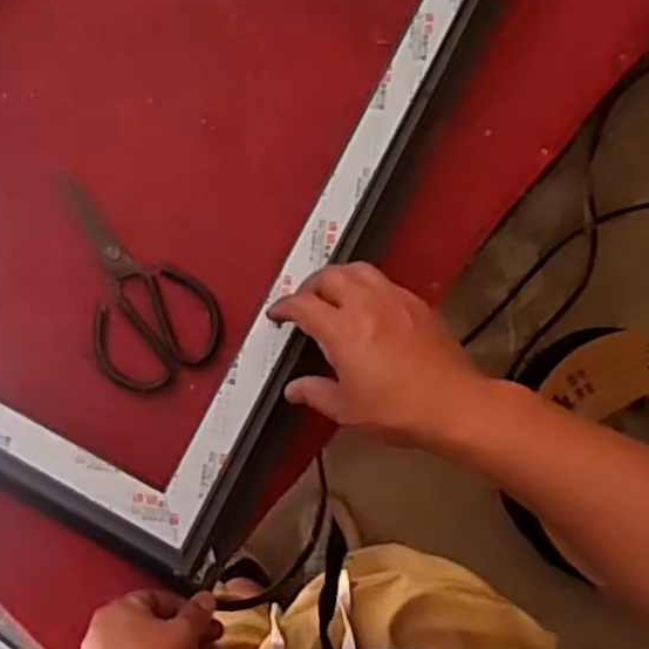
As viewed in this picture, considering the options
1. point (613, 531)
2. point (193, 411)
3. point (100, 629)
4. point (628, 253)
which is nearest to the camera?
point (613, 531)

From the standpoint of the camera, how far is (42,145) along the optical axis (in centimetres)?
72.6

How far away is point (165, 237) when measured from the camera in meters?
0.707

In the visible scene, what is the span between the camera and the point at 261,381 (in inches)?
25.04

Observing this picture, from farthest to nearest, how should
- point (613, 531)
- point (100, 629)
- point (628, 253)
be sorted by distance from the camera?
point (628, 253) > point (100, 629) > point (613, 531)

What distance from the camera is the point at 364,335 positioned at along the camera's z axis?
53.1 cm

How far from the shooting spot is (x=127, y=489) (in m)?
0.616

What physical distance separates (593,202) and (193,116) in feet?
3.747

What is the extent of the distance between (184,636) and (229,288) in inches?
11.41

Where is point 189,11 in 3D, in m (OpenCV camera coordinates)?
(-0.138, -0.317, 0.739)

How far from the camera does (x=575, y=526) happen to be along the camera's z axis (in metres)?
0.472

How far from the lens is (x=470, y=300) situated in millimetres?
1559

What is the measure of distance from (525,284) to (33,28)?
3.685ft

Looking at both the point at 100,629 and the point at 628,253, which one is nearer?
the point at 100,629

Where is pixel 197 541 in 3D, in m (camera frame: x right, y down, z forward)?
(-0.106, 0.173, 0.630)

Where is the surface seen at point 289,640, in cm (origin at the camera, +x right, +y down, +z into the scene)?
(-3.3, 26.1, 67.0)

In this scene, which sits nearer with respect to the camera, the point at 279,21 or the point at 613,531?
the point at 613,531

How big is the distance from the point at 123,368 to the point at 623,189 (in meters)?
1.300

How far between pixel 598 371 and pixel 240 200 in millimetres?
929

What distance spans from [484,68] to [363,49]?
116mm

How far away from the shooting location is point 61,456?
0.614m

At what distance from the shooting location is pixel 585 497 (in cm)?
46.7

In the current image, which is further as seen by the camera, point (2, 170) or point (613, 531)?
point (2, 170)
